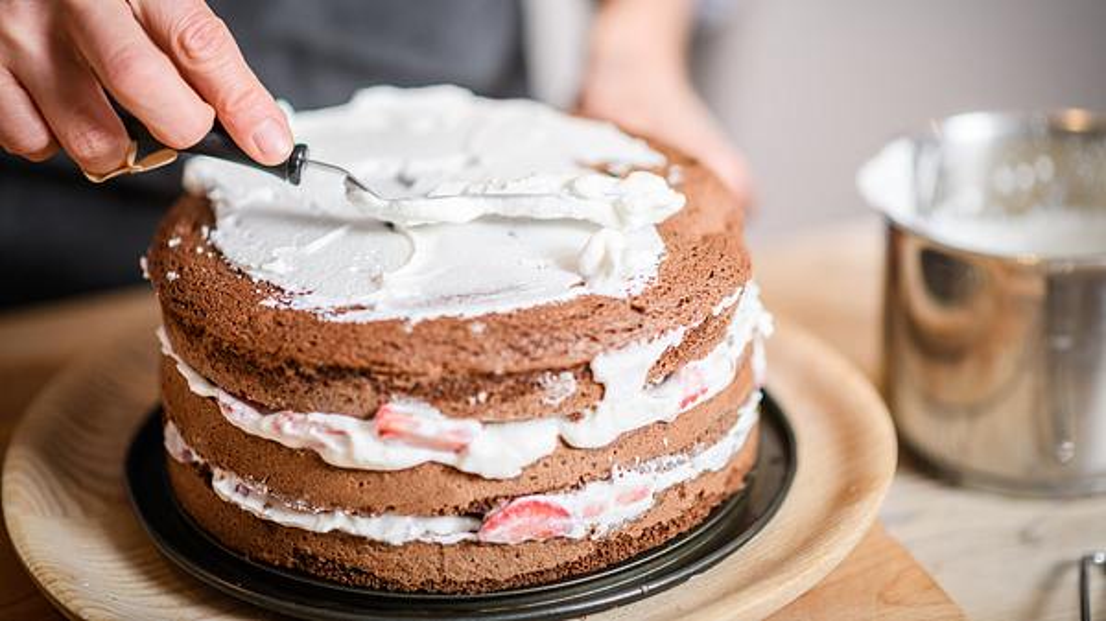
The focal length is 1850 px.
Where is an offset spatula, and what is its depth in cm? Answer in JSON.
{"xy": [299, 164], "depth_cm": 64.6}
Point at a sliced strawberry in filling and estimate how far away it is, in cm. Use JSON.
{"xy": [421, 430], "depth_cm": 59.7}
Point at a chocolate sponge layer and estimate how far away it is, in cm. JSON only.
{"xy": [441, 343], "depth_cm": 59.4}
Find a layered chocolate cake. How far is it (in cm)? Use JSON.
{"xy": [458, 347], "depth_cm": 59.4}
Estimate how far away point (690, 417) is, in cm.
63.9
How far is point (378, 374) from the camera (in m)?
0.595
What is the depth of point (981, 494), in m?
0.723
